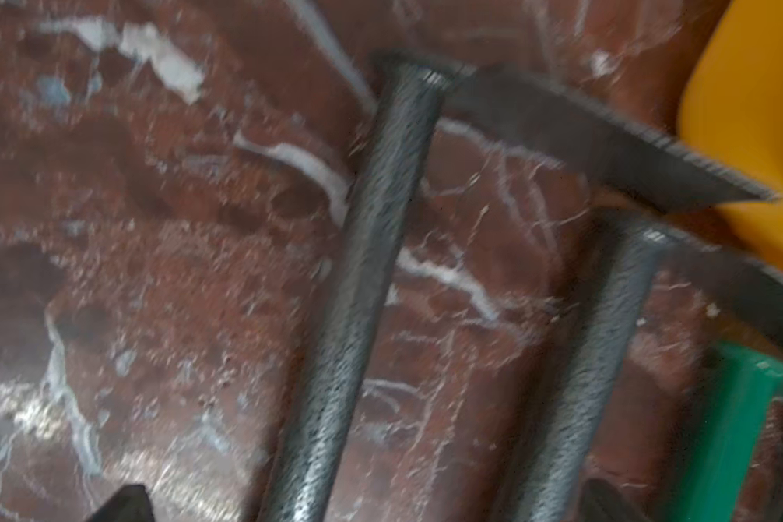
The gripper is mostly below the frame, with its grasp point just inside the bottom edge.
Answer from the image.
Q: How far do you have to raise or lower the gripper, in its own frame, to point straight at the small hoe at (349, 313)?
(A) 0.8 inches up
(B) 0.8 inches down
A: B
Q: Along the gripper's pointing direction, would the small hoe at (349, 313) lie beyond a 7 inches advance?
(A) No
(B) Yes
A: A
